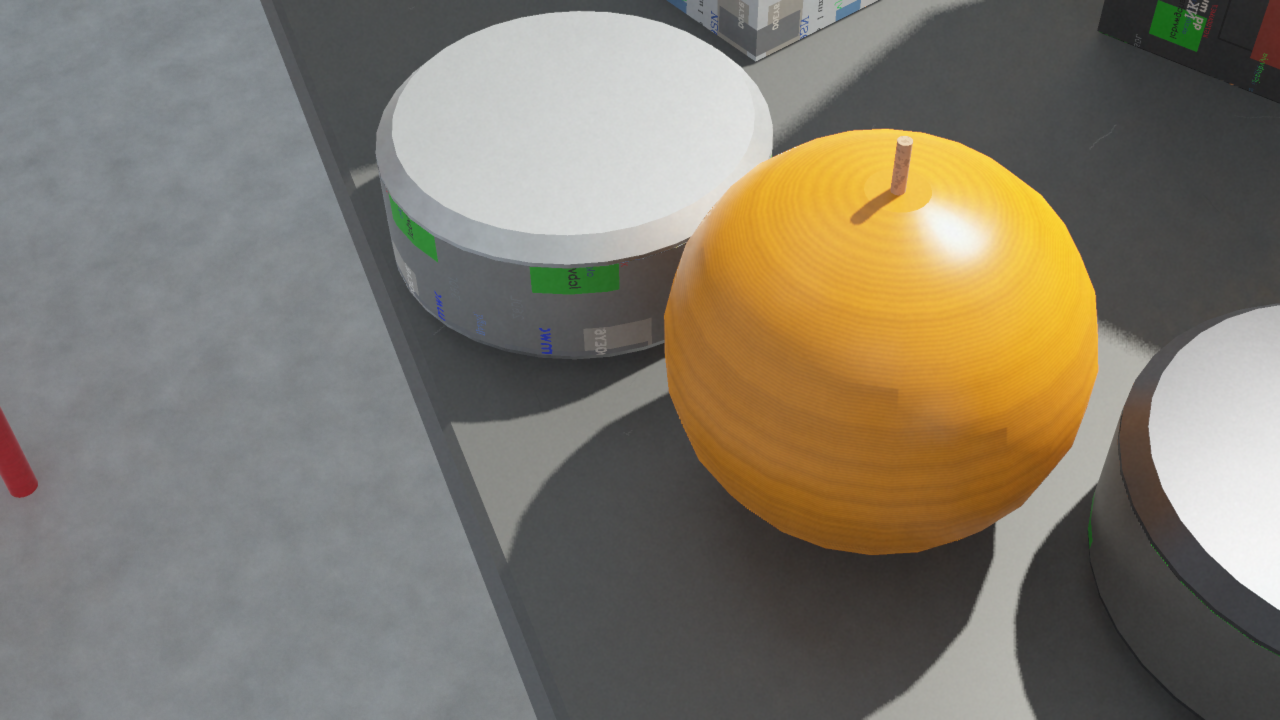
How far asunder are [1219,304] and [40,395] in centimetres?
144.3

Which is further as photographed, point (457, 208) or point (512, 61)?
point (512, 61)

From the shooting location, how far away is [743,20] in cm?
38.0

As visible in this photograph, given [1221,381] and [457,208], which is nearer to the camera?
[1221,381]

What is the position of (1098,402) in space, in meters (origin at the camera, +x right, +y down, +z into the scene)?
(0.094, 0.009, 0.302)

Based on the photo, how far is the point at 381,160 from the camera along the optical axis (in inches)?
12.19

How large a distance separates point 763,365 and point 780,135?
0.459ft

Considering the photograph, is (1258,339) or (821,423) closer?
(821,423)

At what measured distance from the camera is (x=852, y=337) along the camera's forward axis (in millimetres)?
230

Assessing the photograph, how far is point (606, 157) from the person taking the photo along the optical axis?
0.304 meters

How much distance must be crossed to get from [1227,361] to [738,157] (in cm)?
10.2

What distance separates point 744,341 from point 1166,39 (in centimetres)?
20.0

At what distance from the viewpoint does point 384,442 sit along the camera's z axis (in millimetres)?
1498

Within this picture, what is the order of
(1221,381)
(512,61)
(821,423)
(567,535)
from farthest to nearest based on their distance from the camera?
1. (512,61)
2. (567,535)
3. (1221,381)
4. (821,423)

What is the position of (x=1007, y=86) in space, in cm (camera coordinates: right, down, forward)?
(9.3, -7.0, 37.6)

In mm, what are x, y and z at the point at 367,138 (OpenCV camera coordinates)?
(-67, -55, 366)

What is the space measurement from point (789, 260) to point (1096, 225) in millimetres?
131

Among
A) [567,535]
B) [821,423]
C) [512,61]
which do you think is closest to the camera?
[821,423]

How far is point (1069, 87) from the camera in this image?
1.231 feet

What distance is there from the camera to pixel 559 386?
12.13 inches

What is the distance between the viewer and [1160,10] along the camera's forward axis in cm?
37.5

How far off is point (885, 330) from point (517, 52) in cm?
13.6

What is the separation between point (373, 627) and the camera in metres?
1.347
